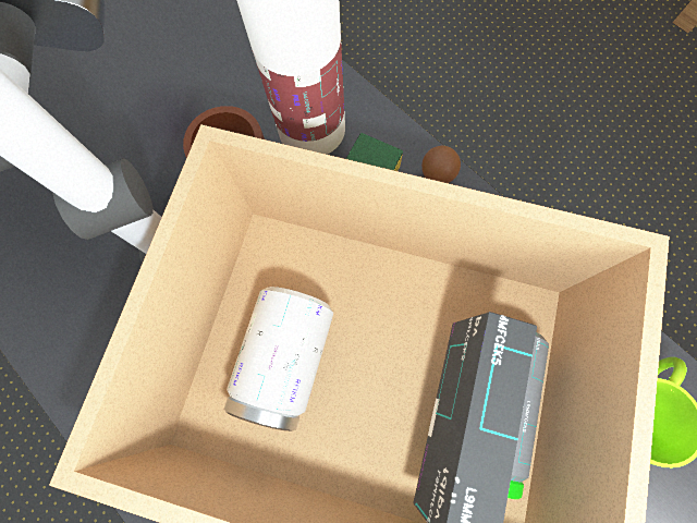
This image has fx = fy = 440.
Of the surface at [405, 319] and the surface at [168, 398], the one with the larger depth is the surface at [405, 319].
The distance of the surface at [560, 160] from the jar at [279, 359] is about 142 cm.
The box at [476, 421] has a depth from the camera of 32 cm.
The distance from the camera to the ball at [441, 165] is 52 cm.
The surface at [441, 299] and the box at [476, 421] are 20 cm apart.
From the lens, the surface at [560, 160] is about 152 cm away.
